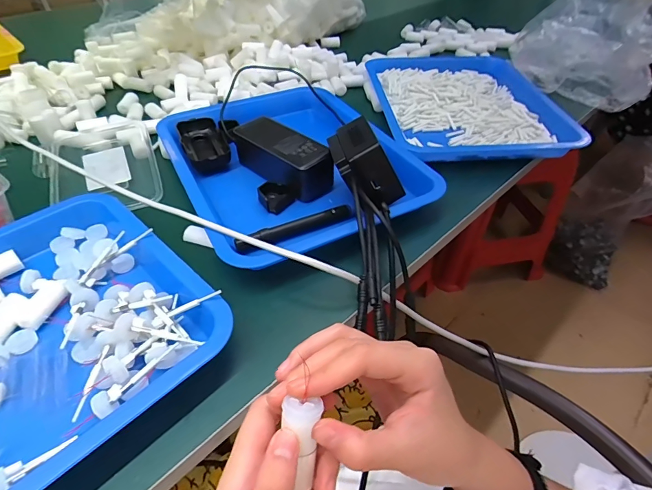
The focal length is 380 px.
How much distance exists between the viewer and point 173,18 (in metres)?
0.695

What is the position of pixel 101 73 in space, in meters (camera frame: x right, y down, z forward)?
(-0.397, -0.304, 0.677)

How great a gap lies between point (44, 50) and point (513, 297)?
181.1cm

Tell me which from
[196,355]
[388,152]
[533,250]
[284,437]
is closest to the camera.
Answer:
[284,437]

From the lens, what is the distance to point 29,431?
258 millimetres

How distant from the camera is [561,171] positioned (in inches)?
40.98

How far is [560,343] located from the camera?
1.332m

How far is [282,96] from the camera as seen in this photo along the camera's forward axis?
0.594 m

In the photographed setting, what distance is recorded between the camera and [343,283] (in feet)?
1.118

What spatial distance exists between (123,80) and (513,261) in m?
1.214

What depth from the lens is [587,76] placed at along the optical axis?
66.4 cm

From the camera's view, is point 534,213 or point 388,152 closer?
point 388,152

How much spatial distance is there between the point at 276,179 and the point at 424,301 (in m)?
0.970

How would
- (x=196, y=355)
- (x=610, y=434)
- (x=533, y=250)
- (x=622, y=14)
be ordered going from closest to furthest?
(x=196, y=355) < (x=610, y=434) < (x=622, y=14) < (x=533, y=250)

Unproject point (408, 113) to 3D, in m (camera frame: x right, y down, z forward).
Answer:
(0.126, -0.201, 0.587)

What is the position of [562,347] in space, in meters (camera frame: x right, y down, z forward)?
(0.822, 0.357, 1.327)

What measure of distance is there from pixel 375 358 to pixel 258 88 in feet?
1.847

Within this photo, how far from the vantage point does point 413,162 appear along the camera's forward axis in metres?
0.450

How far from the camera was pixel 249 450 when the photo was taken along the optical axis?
195mm

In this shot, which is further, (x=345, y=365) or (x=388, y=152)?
(x=388, y=152)

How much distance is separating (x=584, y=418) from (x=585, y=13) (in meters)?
0.669

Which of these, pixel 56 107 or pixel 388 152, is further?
pixel 56 107

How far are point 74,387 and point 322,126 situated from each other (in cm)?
48.3
